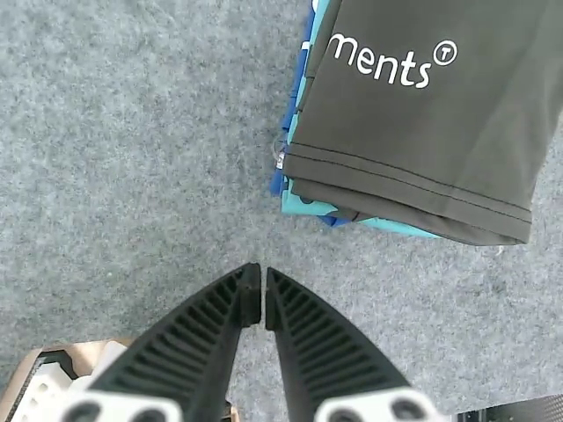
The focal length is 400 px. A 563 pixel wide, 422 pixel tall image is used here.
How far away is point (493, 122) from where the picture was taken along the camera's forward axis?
0.219m

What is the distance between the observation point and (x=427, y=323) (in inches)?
11.82

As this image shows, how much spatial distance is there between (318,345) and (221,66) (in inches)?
7.73

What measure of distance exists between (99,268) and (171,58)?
13.4 cm

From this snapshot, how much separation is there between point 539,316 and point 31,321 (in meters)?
0.368

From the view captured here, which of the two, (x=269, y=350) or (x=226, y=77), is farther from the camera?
(x=269, y=350)

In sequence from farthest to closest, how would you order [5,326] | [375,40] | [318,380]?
[5,326]
[375,40]
[318,380]

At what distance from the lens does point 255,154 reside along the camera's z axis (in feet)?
0.835

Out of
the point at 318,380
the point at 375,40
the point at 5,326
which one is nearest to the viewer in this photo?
the point at 318,380

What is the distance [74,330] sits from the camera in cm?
24.3

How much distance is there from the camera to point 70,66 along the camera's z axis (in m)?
0.225

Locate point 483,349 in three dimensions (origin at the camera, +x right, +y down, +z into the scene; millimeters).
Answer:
(152, 109, 315)

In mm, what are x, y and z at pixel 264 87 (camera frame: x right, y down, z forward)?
(-17, -78, 250)

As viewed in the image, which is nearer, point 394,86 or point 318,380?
point 318,380

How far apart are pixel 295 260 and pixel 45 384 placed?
0.165m

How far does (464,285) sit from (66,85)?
0.984ft

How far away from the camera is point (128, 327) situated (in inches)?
9.85

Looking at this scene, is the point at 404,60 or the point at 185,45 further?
the point at 185,45

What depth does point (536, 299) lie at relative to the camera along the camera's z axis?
32.0 centimetres

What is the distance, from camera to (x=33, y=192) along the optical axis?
0.229 metres

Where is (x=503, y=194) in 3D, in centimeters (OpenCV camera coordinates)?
(11.9, -0.9, 22.2)

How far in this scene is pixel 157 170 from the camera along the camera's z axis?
243 millimetres

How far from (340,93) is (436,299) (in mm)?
177
